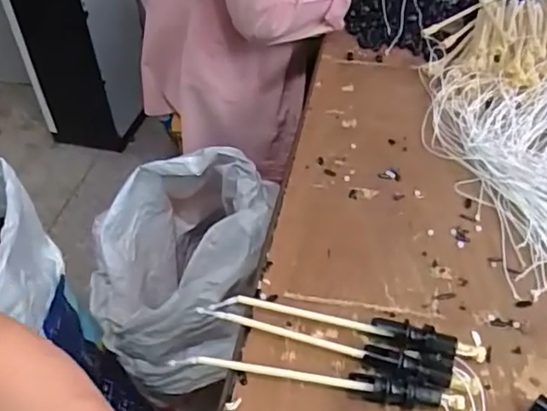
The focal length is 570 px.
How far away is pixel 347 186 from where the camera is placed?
612 millimetres

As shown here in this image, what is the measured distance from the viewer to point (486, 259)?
0.533 metres

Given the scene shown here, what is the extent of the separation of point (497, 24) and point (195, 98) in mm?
456

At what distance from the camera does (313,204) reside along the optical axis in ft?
1.926

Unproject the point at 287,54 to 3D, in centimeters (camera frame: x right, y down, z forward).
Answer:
(2.0, -22.0, 83.0)

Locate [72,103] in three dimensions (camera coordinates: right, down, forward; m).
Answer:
(-0.532, -0.271, 1.497)

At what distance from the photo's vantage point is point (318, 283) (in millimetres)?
517

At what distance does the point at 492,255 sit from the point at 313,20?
39.8 centimetres

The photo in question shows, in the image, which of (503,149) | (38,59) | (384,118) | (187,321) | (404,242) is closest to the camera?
(404,242)

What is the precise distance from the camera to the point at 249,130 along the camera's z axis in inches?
36.69

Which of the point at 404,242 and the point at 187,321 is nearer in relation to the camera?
the point at 404,242

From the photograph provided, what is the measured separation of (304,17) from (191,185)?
0.968ft

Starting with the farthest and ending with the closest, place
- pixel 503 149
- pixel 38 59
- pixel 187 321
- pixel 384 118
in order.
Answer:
pixel 38 59
pixel 187 321
pixel 384 118
pixel 503 149

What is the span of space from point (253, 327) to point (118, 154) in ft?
4.031

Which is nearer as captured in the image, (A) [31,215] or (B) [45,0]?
(A) [31,215]

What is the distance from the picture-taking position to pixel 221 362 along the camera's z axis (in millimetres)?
443

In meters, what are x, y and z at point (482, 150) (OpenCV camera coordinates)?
(0.227, -0.061, 0.626)

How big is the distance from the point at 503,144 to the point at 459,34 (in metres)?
0.256

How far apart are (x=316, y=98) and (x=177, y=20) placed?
314 mm

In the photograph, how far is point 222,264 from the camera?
76.0 cm

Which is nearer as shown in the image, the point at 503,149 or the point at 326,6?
the point at 503,149

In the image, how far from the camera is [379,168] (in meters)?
0.627

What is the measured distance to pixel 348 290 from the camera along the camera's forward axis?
20.19 inches
